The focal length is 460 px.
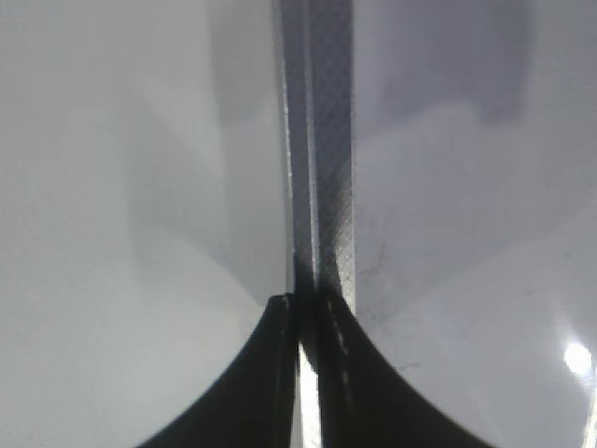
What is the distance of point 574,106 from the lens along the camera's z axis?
0.320 ft

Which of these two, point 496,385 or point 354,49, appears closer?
point 354,49

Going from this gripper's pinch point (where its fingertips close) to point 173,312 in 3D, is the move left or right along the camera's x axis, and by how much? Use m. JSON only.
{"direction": "left", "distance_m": 0.032}

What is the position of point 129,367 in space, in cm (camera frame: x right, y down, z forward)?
(-4.1, 3.8, 11.1)

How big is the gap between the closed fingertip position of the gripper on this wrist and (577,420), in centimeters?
8.0

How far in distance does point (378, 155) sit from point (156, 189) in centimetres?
4.8

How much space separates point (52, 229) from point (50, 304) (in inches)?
0.70

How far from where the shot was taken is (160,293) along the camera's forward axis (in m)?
0.106

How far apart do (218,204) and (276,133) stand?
0.022 meters

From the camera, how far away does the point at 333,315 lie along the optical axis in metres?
0.103

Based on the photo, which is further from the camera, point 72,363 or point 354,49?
point 72,363

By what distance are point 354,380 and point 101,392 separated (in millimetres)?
68

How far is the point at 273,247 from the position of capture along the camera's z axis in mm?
102

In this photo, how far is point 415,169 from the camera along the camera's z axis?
0.097 m

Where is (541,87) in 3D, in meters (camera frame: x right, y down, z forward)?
(0.050, -0.025, 0.095)

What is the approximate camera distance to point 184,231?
0.102 meters

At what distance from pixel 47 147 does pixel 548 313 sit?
0.393ft

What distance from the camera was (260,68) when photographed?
0.088 meters

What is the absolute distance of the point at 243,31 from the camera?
86mm

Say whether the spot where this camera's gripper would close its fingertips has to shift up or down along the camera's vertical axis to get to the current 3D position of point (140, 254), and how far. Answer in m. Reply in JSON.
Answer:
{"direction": "up", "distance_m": 0.022}

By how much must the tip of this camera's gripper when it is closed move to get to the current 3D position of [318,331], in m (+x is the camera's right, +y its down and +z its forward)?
(0.002, -0.005, -0.020)

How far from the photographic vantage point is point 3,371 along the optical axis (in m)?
0.106

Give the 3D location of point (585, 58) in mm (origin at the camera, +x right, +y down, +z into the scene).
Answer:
(59, -31, 95)
